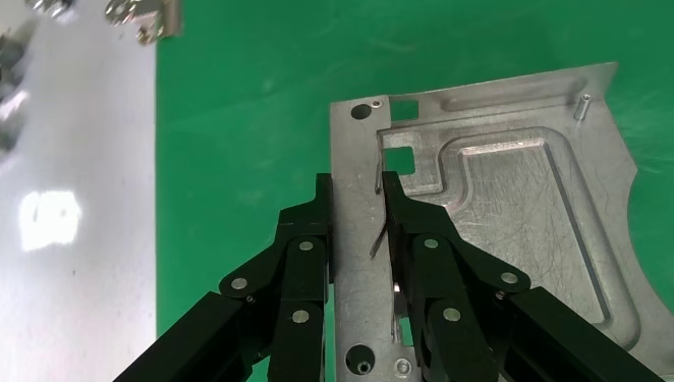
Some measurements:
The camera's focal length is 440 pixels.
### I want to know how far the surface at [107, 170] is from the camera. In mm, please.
~458 millimetres

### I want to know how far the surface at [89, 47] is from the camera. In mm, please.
~509 millimetres

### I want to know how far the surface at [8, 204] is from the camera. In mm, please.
~505 millimetres

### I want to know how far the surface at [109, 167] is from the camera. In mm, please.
~458 millimetres

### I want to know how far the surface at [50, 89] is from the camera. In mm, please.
~513 millimetres

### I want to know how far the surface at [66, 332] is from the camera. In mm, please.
~445 millimetres

